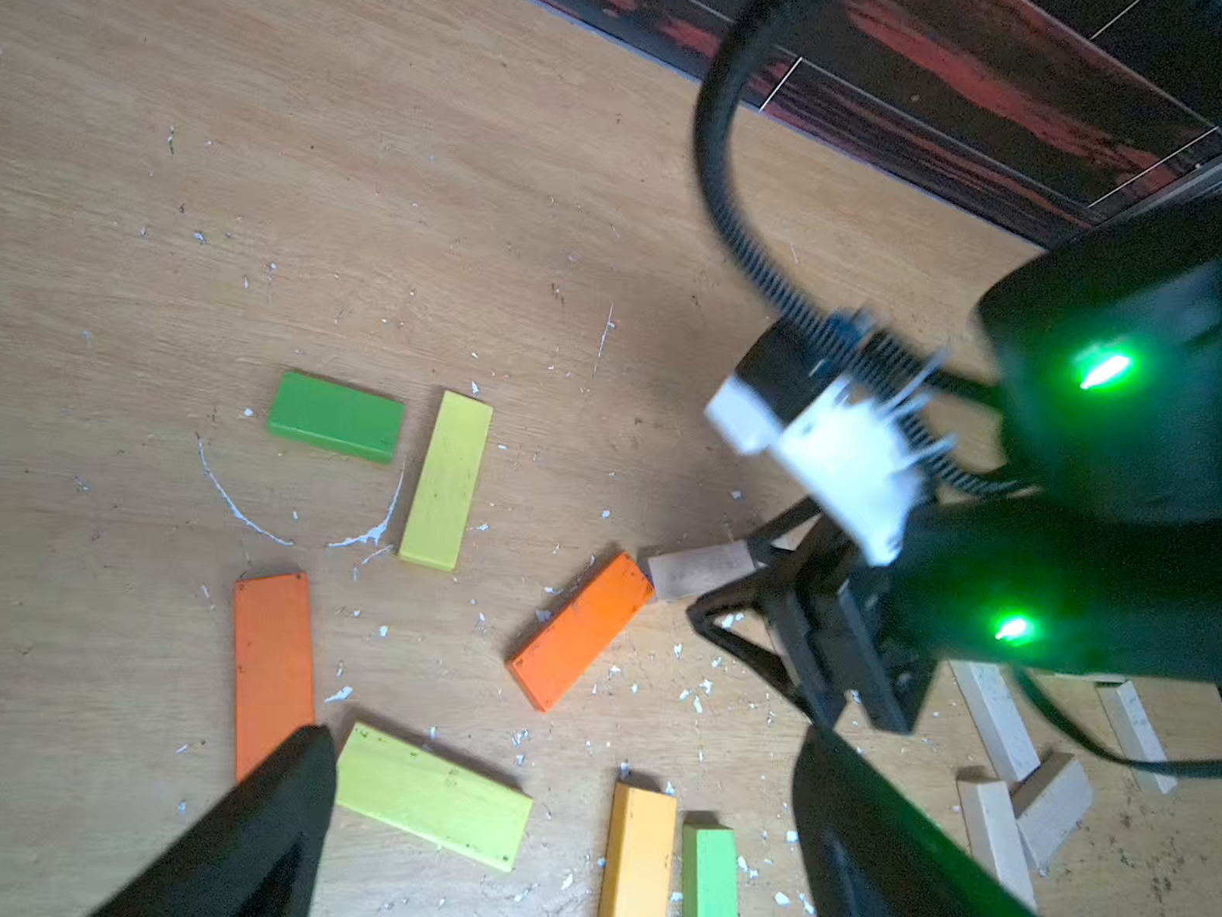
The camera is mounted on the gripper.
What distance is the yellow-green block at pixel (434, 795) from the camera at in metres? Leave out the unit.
0.229
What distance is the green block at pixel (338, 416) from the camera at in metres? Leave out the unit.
0.266
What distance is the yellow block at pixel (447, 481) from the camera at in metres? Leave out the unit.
0.277
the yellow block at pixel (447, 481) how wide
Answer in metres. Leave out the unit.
0.030
